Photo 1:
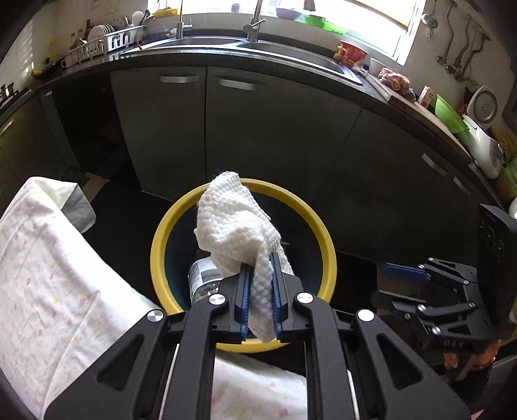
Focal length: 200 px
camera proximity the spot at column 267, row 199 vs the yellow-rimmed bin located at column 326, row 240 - The yellow-rimmed bin located at column 326, row 240
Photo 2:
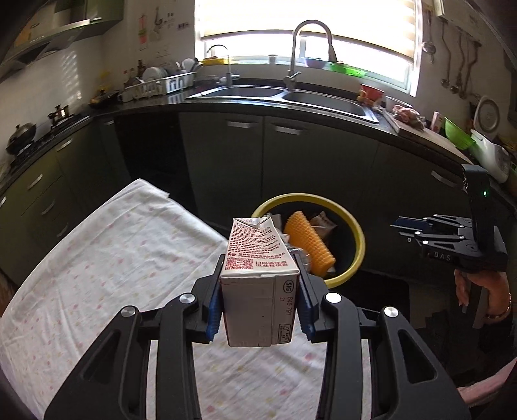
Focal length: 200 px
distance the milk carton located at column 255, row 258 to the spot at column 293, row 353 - 6.2 inches
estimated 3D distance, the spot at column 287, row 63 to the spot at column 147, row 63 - 43.9 inches
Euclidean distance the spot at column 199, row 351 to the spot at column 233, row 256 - 6.3 inches
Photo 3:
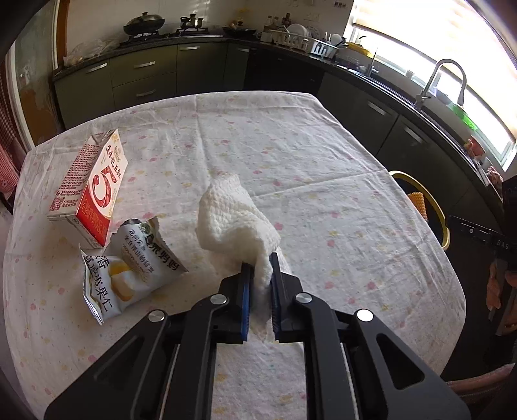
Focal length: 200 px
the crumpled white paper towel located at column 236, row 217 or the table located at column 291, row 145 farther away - The table
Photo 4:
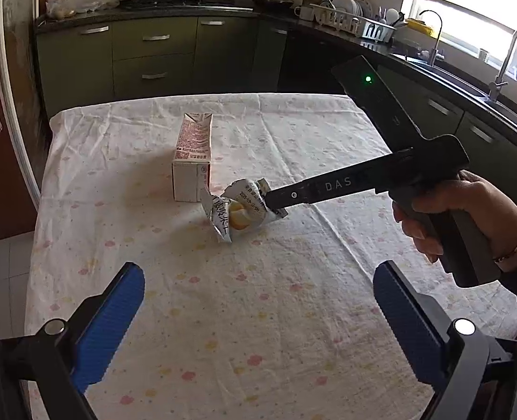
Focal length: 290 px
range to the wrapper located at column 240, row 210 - 10.7 inches
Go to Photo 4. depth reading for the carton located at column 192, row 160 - 10.7 inches
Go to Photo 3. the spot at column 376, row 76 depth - 34.5 inches
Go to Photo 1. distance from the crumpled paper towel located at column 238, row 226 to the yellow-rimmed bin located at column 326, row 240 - 7.3 inches
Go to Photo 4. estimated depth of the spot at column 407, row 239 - 12.2 inches
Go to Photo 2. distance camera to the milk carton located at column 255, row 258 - 3.8 inches
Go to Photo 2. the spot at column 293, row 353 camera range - 6.9 inches
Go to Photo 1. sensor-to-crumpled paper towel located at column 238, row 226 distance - 4.1 inches
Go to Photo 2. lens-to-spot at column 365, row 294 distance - 33.4 inches
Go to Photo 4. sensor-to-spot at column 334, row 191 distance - 7.9 inches
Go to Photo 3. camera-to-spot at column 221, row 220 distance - 4.4 inches
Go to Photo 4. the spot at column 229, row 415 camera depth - 6.3 inches
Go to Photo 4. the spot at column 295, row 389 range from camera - 7.1 inches
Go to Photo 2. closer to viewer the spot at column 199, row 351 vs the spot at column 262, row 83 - The spot at column 199, row 351
